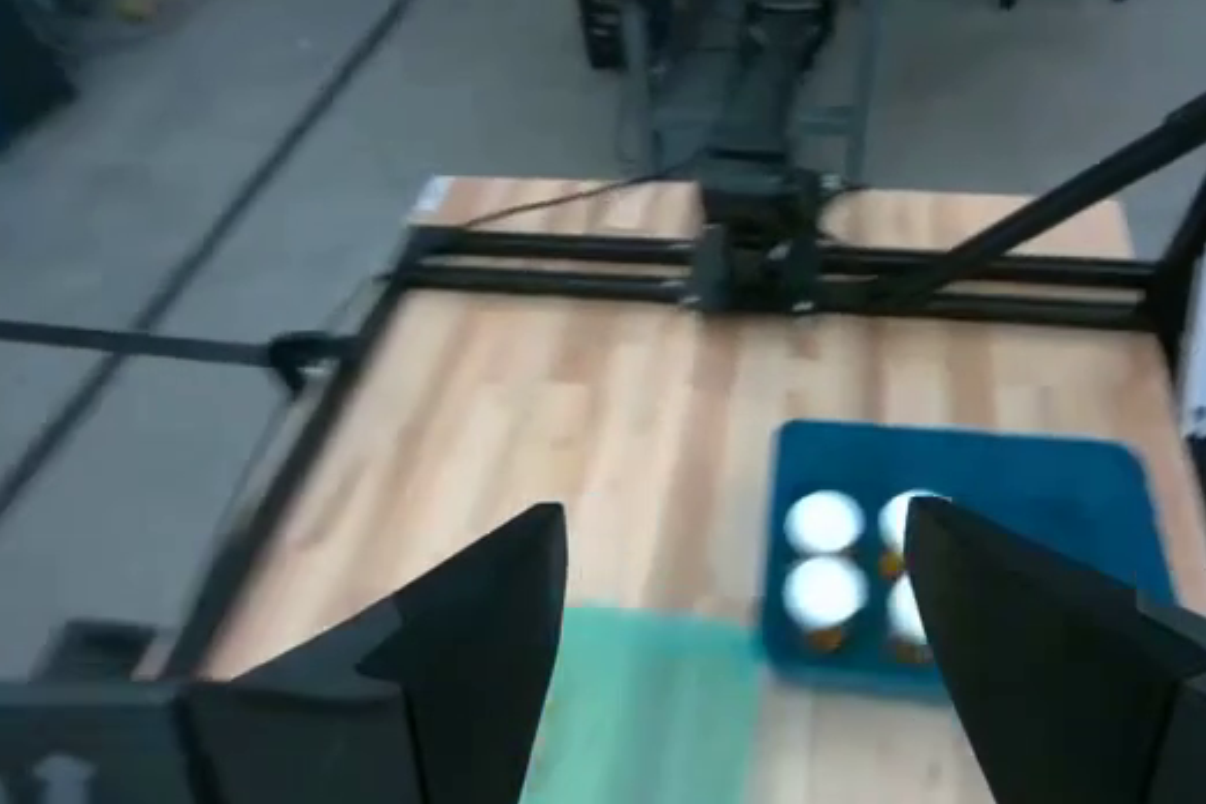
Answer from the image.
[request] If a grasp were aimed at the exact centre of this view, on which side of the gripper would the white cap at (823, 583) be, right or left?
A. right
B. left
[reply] A.
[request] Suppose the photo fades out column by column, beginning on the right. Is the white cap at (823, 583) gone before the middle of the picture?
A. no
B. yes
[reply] B.
